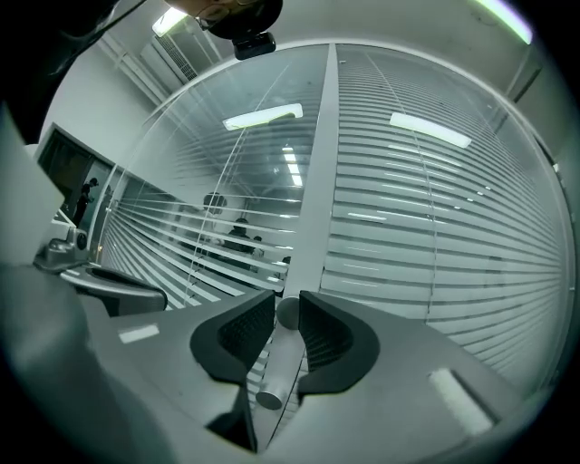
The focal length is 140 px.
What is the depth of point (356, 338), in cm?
4.7
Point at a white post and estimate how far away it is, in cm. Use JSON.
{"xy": [317, 180], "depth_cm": 15.9}
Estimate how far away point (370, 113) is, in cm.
18.7
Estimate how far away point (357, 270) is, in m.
0.134
